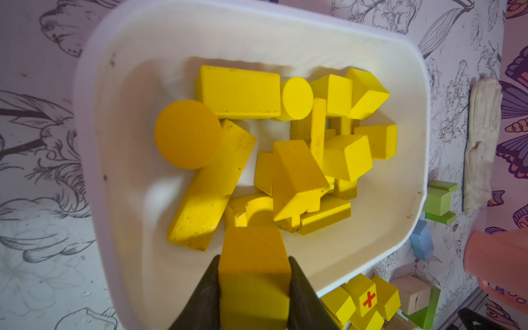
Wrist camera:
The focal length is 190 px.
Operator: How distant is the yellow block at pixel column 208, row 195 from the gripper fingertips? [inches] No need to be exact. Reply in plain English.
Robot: Straight-line range from the fingertips to the yellow block at pixel column 208, row 195: 2 in.
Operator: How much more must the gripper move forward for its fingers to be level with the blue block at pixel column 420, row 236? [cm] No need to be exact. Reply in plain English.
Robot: The axial distance from the jaws to the blue block at pixel column 420, row 236 is 14 cm.
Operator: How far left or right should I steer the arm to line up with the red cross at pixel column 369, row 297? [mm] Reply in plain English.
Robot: The sideways correction needed to align the end effector with the red cross at pixel column 369, row 297 is 133 mm to the right.
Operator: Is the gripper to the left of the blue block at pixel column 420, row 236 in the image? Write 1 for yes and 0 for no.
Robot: 1
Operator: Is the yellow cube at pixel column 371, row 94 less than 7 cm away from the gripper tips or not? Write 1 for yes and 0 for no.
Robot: 0
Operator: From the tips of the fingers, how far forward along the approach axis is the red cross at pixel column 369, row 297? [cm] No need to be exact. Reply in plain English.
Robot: The along-axis distance from the fingertips to the red cross at pixel column 369, row 297 works out to 6 cm.
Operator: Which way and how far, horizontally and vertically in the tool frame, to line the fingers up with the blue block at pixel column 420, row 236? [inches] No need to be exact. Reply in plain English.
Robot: The in-plane displacement from the gripper axis to the blue block at pixel column 420, row 236 amounts to 10 in to the right and 5 in down.
